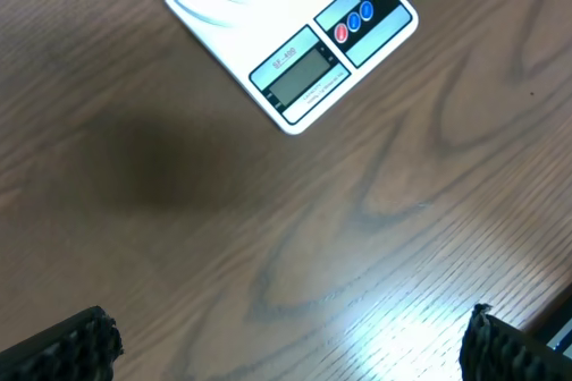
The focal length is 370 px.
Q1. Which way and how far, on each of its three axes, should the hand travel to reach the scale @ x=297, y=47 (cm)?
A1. I can touch the scale @ x=297, y=47 with my fingertips by moving 0.5 cm to the right, 5.5 cm up and 25.6 cm forward.

